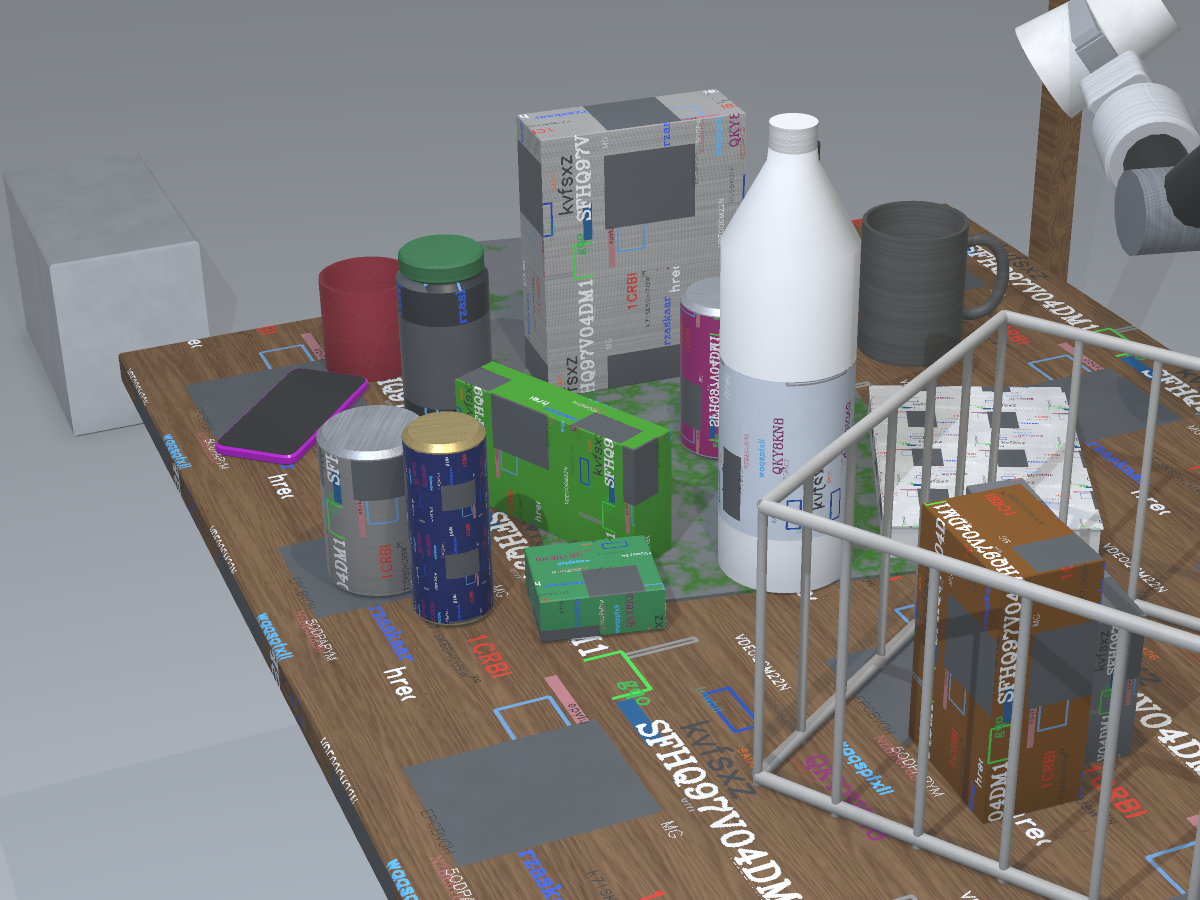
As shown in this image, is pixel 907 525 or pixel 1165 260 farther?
pixel 1165 260

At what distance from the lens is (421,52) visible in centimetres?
507.4

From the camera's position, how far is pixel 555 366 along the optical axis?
1.689 m

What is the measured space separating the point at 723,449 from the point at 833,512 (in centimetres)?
8.3

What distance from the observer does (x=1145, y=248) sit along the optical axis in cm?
150.2

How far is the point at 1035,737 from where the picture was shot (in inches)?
47.70

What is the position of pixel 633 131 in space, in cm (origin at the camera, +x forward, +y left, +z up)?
(162.2, -2.5, 23.6)

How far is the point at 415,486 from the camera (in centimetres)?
137.3

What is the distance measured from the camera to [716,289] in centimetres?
158.0

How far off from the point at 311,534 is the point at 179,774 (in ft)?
3.870

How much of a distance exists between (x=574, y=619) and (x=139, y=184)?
7.679ft

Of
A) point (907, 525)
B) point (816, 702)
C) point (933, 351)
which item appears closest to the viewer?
point (816, 702)

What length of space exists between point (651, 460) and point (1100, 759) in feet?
1.161

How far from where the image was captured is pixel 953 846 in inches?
47.08

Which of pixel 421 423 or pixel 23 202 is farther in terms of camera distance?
pixel 23 202

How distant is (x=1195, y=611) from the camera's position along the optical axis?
1.419m

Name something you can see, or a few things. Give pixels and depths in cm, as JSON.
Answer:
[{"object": "jar", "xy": [441, 318], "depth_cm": 160.8}, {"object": "box", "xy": [570, 459], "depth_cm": 147.3}]

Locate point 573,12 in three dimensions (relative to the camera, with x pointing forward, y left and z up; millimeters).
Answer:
(5332, 65, 1066)
